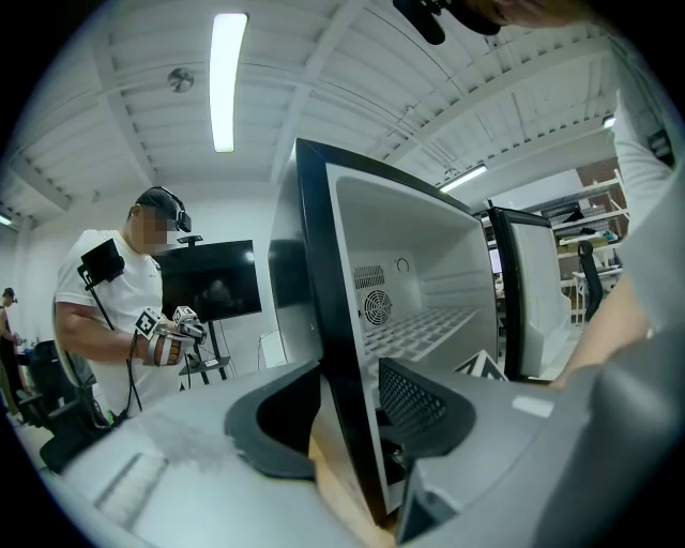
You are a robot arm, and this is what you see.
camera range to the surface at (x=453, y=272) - 0.4 meters
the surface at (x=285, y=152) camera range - 1.6 meters
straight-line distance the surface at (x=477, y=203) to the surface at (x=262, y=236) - 4.6 meters
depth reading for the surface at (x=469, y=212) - 0.3 meters
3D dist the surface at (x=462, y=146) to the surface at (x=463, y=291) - 2.9 meters
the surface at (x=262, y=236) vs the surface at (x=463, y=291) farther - the surface at (x=262, y=236)
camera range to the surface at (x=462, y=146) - 1.7 meters
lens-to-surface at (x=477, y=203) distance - 3.1 meters
